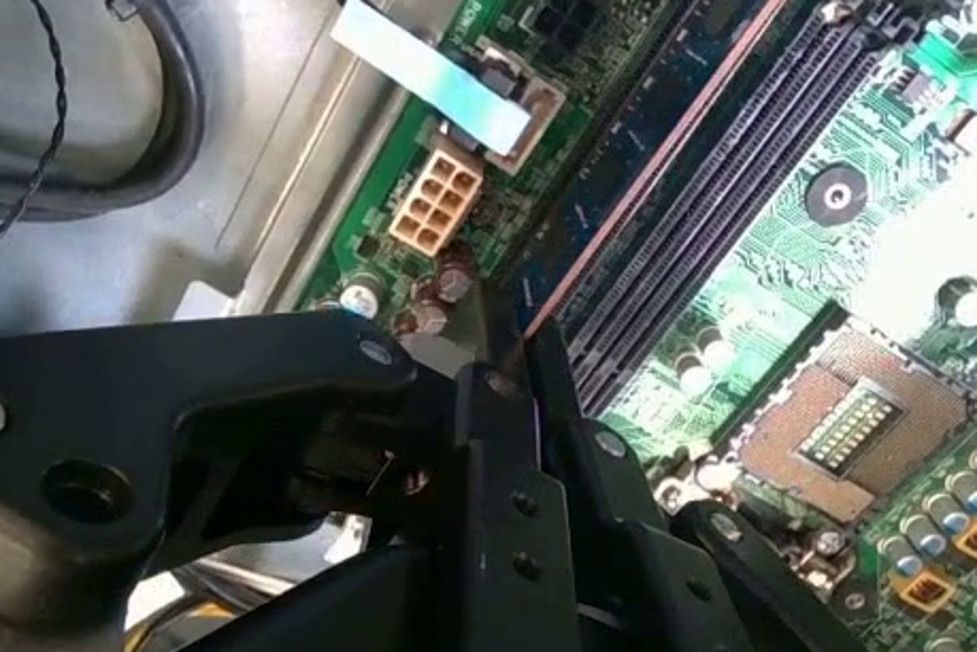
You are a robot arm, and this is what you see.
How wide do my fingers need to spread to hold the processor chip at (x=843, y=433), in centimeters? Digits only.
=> 3.9
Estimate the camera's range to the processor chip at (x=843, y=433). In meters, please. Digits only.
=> 0.188
